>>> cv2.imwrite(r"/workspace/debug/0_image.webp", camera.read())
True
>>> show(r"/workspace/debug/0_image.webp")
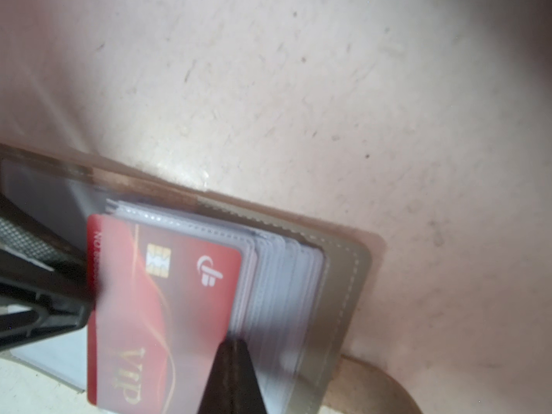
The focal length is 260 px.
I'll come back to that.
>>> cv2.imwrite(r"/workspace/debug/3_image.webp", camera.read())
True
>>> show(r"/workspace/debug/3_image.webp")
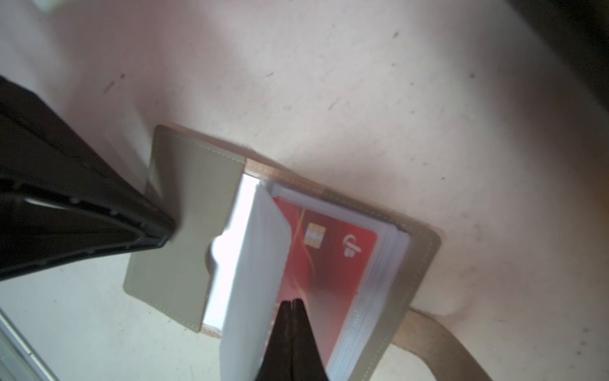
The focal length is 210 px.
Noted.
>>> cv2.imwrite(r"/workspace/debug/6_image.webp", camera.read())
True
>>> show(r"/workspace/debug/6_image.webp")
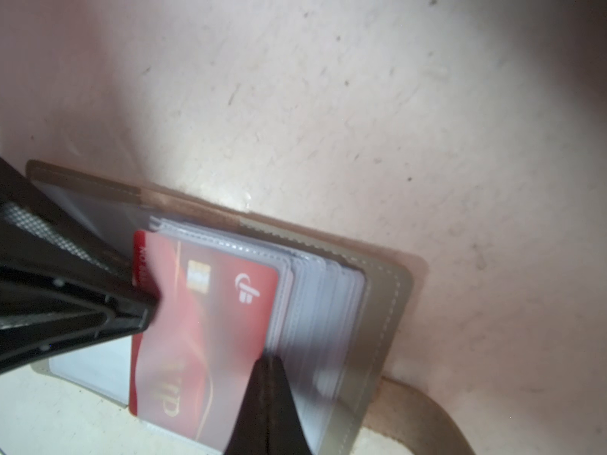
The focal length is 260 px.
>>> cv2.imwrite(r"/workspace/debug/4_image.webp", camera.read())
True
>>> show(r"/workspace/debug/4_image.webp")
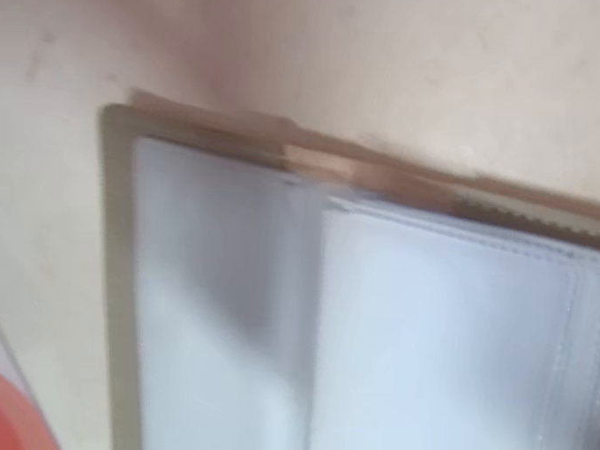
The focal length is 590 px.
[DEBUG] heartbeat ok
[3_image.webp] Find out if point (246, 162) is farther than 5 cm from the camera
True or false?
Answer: true
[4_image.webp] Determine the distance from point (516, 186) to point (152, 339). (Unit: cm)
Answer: approx 11.1 cm
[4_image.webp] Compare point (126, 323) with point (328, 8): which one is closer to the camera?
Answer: Looks like point (328, 8).
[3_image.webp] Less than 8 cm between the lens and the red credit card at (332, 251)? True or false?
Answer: false
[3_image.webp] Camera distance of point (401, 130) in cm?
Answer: I'd estimate 9.6 cm.
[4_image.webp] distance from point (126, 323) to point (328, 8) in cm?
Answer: I'd say 10.1 cm.
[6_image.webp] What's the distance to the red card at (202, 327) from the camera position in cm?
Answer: 9.1 cm.
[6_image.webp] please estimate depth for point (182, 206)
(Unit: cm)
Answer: The depth is 9.0 cm.
